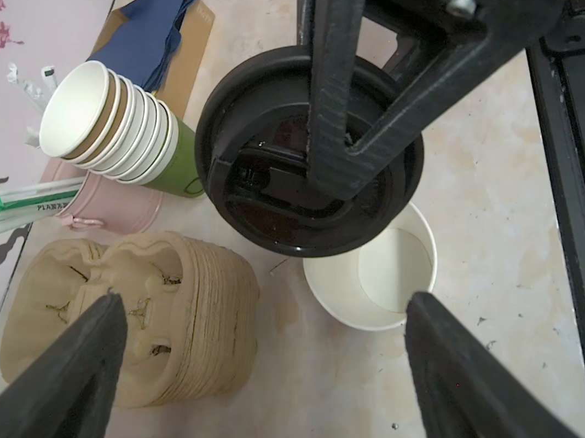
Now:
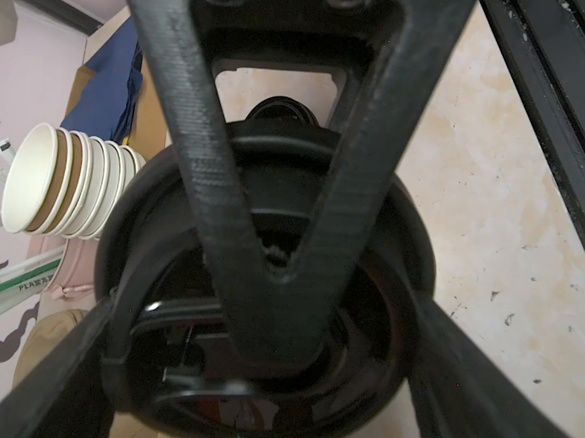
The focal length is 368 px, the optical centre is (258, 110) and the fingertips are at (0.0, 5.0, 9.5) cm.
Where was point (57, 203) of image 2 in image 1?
[99, 139]
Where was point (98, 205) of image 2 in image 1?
[132, 149]
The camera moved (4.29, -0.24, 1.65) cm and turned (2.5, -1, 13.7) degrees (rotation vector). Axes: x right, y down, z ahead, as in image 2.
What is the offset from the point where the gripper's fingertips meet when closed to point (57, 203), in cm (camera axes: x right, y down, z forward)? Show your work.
Same point in image 1: (99, 139)
Lens distortion: small
With the camera's turn undone = (99, 139) rotated by (-2.5, 1, -13.7) degrees = (119, 191)
Parallax in x = 119 - 57 = 62 px
Pixels from centre = 119 - 258 = -139 px
Depth = (focal length × move right - pixels from centre × move ahead) / parallax = (368 × 4.29 - (-139) × 1.65) / 62 = (1578.72 - (-229.35)) / 62 = 1808.07 / 62 = 29.2 cm
Right of the camera ≈ -16.0 cm
Down from the camera ≈ 7.0 cm
From the fingertips = (right, down, depth) - fingertips = (-16.0, 7.0, 29.2) - (0.0, 5.0, 9.5) = (-16.0, 2.0, 19.7) cm
If I closed now, would that point be between the fingertips? no
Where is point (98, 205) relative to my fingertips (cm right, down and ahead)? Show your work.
Same point in image 1: (132, 149)
Lens distortion: small
With the camera's turn undone = (132, 149) rotated by (-2.5, 1, -13.7) degrees = (153, 193)
Parallax in x = 153 - 98 = 55 px
Pixels from centre = 153 - 258 = -105 px
Depth = (focal length × move right - pixels from centre × move ahead) / parallax = (368 × 4.29 - (-105) × 1.65) / 55 = (1578.72 - (-173.25)) / 55 = 1751.97 / 55 = 31.9 cm
Right of the camera ≈ -13.9 cm
Down from the camera ≈ 7.7 cm
From the fingertips = (right, down, depth) - fingertips = (-13.9, 7.7, 31.9) - (0.0, 5.0, 9.5) = (-13.9, 2.7, 22.4) cm
If I closed now, would that point be between the fingertips? no
